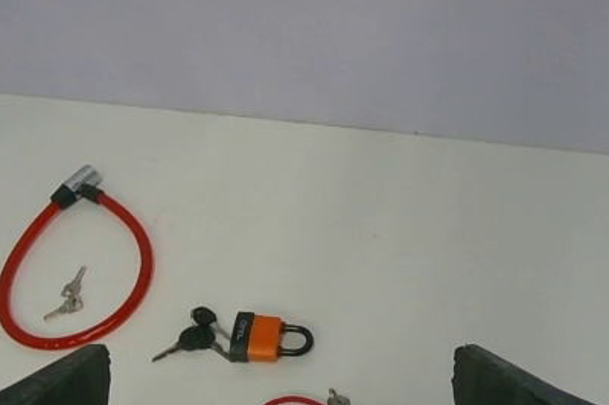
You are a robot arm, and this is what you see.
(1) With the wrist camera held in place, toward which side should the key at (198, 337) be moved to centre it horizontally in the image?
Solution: right
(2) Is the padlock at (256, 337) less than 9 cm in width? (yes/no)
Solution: Yes.
